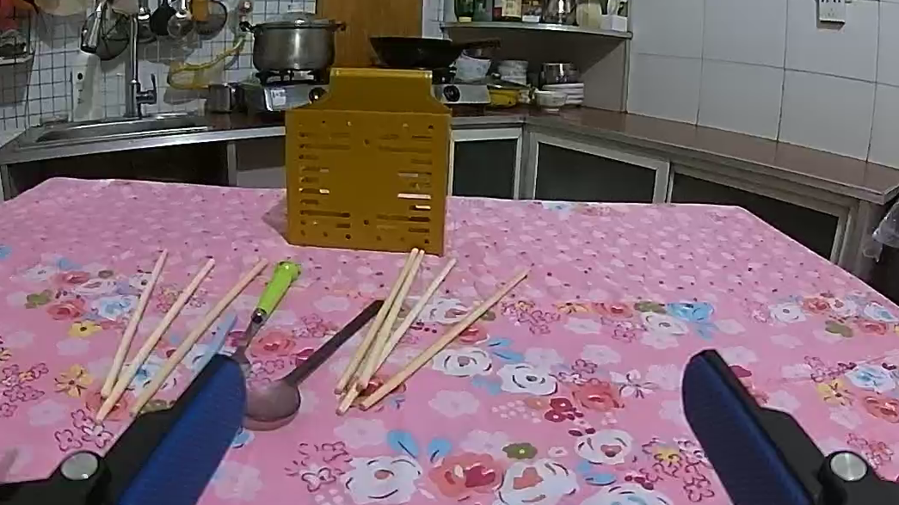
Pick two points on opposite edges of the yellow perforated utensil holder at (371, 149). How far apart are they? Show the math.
Real size ≈ 15.2 cm
Edges: (286, 156), (449, 163)
Size in the image = √((449 - 286)² + (163 - 156)²) = 163 px
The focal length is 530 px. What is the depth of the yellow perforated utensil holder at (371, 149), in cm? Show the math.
Distance = focal length × real size / size in the image = 530 × 15.2 / 163 = 49.4 cm
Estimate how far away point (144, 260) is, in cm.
41.7
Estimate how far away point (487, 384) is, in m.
0.30
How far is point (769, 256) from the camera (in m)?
0.52
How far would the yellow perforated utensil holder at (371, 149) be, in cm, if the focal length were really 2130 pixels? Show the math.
Distance = focal length × real size / size in the image = 2130 × 15.2 / 163 = 198.6 cm
